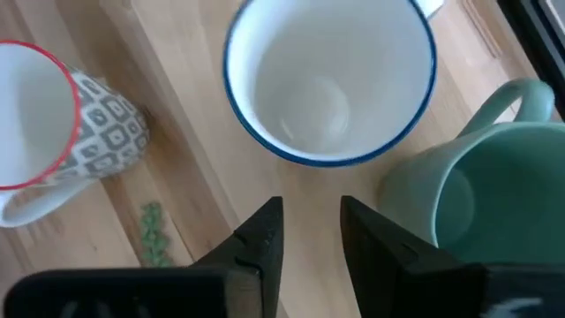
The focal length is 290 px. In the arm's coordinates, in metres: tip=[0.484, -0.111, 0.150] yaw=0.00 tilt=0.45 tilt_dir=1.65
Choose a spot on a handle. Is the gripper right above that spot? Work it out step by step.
Handle: at (38, 208)
Where the gripper would land: (307, 198)
Error right in the image ≈ -0.186 m
Error up in the image ≈ -0.007 m
Image right, in the arm's axes = (cos(yaw), sin(yaw)) = (cos(0.00), sin(0.00)) = (1.000, 0.000)
Image up, in the arm's axes = (-sin(yaw), cos(yaw)) = (0.000, 1.000)
Move = error right · image right + error up · image up = -0.186 · (1.000, 0.000) + (-0.007) · (0.000, 1.000) = (-0.186, -0.007) m
New position = tip + move = (0.484, -0.111) + (-0.186, -0.007) = (0.298, -0.118) m
Length of the move = √((-0.186)² + (-0.007)²) = 0.186 m
Lined up (within 0.02 m)? 0.186 ≥ 0.02, so no
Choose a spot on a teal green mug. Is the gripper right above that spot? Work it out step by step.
Teal green mug: at (473, 194)
Where the gripper would land: (307, 198)
Error right in the image ≈ 0.121 m
Error up in the image ≈ 0.004 m
Image right, in the arm's axes = (cos(yaw), sin(yaw)) = (cos(0.00), sin(0.00)) = (1.000, 0.000)
Image up, in the arm's axes = (-sin(yaw), cos(yaw)) = (0.000, 1.000)
Move = error right · image right + error up · image up = 0.121 · (1.000, 0.000) + 0.004 · (0.000, 1.000) = (0.121, 0.004) m
New position = tip + move = (0.484, -0.111) + (0.121, 0.004) = (0.605, -0.107) m
Length of the move = √(0.121² + 0.004²) = 0.121 m
Lined up (within 0.02 m)? 0.121 ≥ 0.02, so no
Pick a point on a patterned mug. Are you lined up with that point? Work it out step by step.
Patterned mug: at (75, 132)
Where the gripper would land: (307, 198)
Error right in the image ≈ -0.133 m
Error up in the image ≈ 0.038 m
Image right, in the arm's axes = (cos(yaw), sin(yaw)) = (cos(0.00), sin(0.00)) = (1.000, 0.000)
Image up, in the arm's axes = (-sin(yaw), cos(yaw)) = (0.000, 1.000)
Move = error right · image right + error up · image up = -0.133 · (1.000, 0.000) + 0.038 · (0.000, 1.000) = (-0.133, 0.038) m
New position = tip + move = (0.484, -0.111) + (-0.133, 0.038) = (0.351, -0.073) m
Length of the move = √((-0.133)² + 0.038²) = 0.138 m
Lined up (within 0.02 m)? 0.138 ≥ 0.02, so no
